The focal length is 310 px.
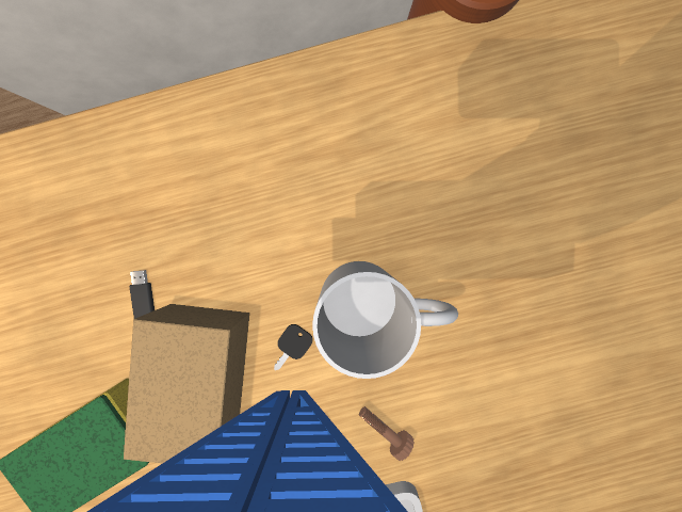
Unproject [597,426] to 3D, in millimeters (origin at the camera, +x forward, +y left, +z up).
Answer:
(301, -246, -163)

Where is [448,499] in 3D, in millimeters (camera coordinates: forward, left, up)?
(305, -104, -237)

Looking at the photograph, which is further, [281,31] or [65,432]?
[281,31]

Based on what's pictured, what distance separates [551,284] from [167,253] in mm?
355

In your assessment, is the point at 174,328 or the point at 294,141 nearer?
the point at 174,328

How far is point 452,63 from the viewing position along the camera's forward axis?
0.276 metres

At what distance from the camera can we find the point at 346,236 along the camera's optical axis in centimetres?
28.7

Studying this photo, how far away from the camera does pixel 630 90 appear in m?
0.279

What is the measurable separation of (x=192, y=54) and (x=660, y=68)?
22.52 inches

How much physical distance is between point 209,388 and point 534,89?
37.2 cm

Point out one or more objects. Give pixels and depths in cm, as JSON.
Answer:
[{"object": "key", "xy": [293, 344], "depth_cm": 29.0}, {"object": "USB stick", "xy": [141, 293], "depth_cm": 28.2}, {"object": "box", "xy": [182, 378], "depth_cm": 23.9}, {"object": "bolt", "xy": [398, 441], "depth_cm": 28.4}, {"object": "mug", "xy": [371, 320], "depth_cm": 28.8}, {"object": "sponge", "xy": [74, 456], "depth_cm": 26.1}]

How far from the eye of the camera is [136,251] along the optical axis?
287 mm

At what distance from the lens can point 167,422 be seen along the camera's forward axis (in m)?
0.242

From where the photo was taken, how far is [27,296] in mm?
289

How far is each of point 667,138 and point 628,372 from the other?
8.59 inches

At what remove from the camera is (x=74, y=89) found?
0.489 metres

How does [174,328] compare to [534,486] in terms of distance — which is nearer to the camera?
[174,328]

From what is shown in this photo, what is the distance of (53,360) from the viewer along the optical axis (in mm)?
293
